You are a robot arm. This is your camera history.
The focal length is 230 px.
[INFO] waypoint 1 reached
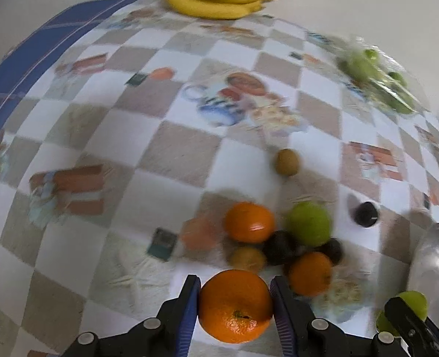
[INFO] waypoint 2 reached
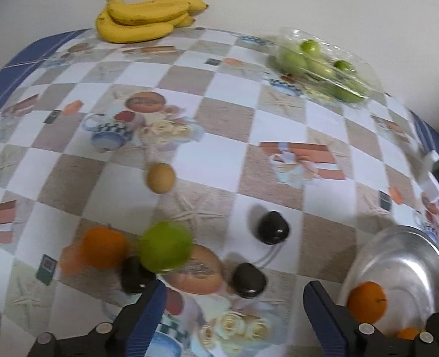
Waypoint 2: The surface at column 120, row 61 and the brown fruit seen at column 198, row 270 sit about 34 centimeters from each other.
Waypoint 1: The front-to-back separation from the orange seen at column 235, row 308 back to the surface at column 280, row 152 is 12 centimeters.
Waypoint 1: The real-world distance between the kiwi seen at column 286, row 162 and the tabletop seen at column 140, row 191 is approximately 14 centimeters.
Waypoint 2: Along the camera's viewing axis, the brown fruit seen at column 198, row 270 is 17 centimeters out.
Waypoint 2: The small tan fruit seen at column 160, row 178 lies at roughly 19 centimeters from the camera.
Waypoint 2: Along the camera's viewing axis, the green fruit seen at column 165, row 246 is 13 centimeters out.
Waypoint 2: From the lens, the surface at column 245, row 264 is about 16 centimeters away.
